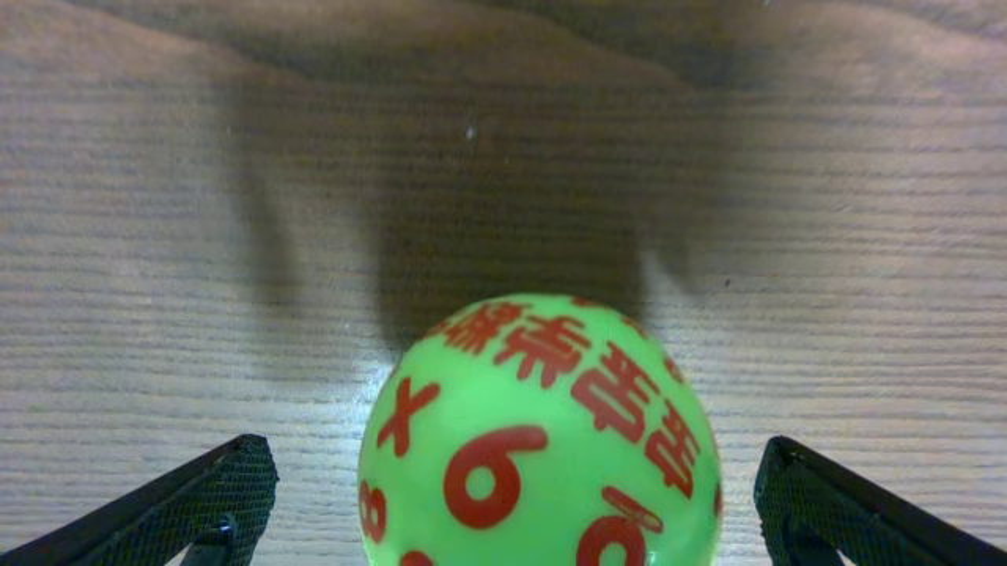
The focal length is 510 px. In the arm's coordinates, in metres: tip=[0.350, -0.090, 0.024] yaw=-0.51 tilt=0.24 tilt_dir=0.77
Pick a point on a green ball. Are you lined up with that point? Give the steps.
Green ball: at (535, 425)
Going straight down, the gripper lands at: (503, 464)
Error right in the picture ≈ 0.003 m
Error up in the picture ≈ 0.019 m
Picture right, in the arm's axes = (cos(yaw), sin(yaw)) = (cos(-0.51), sin(-0.51)) = (0.873, -0.488)
Picture up, in the arm's axes = (-sin(yaw), cos(yaw)) = (0.488, 0.873)
Move = error right · picture right + error up · picture up = 0.003 · (0.873, -0.488) + 0.019 · (0.488, 0.873) = (0.012, 0.015) m
New position = tip + move = (0.350, -0.090) + (0.012, 0.015) = (0.362, -0.075) m
Length of the move = √(0.012² + 0.015²) = 0.019 m
Lined up (within 0.02 m)? 0.019 < 0.02, so yes
